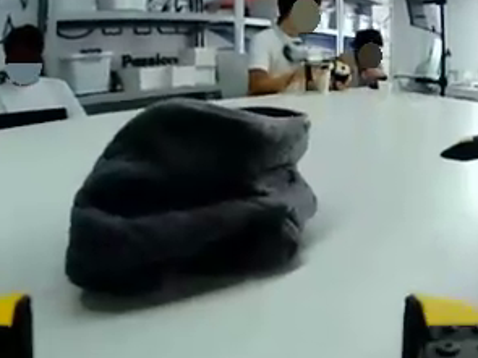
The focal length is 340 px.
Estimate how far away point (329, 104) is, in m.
1.357
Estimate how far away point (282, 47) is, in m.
1.929
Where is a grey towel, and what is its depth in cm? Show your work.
Location: (196, 188)
Edges: (179, 99), (193, 273)
Size in pixels = sqrt((193 - 179)^2 + (273 - 99)^2) = 175 px
Real size ≈ 15.0 cm
Depth = focal length * real size / size in pixels = 340 * 15.0 / 175 = 29.1 cm
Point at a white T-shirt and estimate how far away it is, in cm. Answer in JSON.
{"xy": [49, 94], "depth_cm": 166.9}
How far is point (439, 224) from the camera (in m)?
0.348
